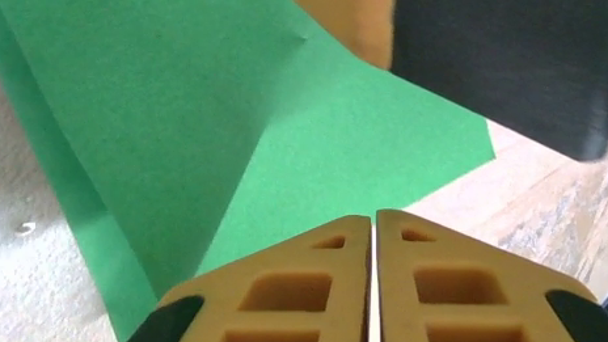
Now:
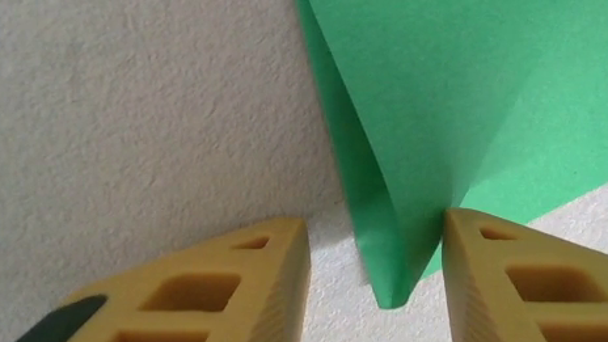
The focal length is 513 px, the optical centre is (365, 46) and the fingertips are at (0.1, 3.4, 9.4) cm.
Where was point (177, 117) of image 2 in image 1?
out of view
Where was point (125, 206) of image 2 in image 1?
out of view
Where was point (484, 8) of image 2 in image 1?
[221, 74]
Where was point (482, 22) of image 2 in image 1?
[221, 88]
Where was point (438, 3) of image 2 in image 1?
[178, 76]
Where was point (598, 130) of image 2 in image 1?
[358, 170]
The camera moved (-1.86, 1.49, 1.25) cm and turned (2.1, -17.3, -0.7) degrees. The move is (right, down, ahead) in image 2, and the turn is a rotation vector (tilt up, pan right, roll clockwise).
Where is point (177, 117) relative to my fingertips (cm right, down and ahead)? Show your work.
In image 1: out of view, so can't triangulate
Estimated depth ~ 7.8 cm
Right of the camera = (x - centre x) * depth / focal length = (177 - 365) * 7.8 / 513 = -2.9 cm
Down from the camera = (y - centre y) * depth / focal length = (117 - 46) * 7.8 / 513 = 1.1 cm
Offset = (right, down, depth) - fingertips = (-2.9, 1.1, 7.8) - (0.1, 3.4, 9.4) = (-3.0, -2.3, -1.6) cm
Between the fingers? no
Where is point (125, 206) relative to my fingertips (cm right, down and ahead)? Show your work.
In image 1: out of view, so can't triangulate
Estimated depth ~ 7.9 cm
Right of the camera = (x - centre x) * depth / focal length = (125 - 365) * 7.9 / 513 = -3.7 cm
Down from the camera = (y - centre y) * depth / focal length = (206 - 46) * 7.9 / 513 = 2.5 cm
Offset = (right, down, depth) - fingertips = (-3.7, 2.5, 7.9) - (0.1, 3.4, 9.4) = (-3.8, -0.9, -1.5) cm
Between the fingers? maybe
